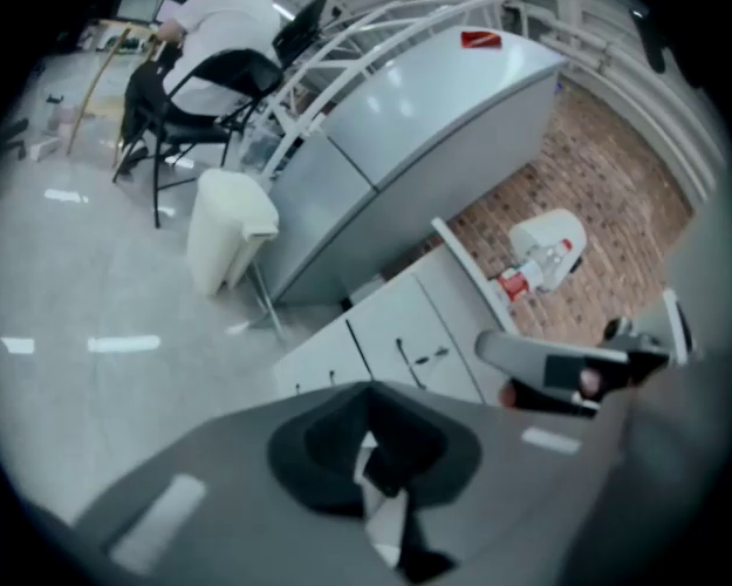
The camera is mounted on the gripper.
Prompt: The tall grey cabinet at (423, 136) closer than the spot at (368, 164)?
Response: Yes

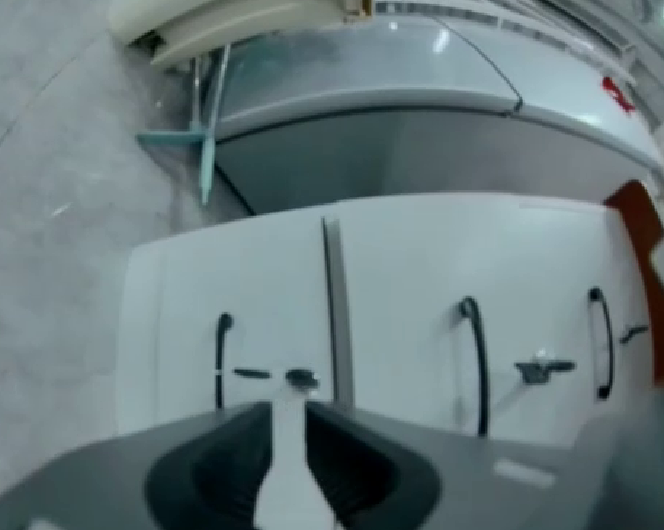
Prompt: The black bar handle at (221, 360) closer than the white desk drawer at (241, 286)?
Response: Yes

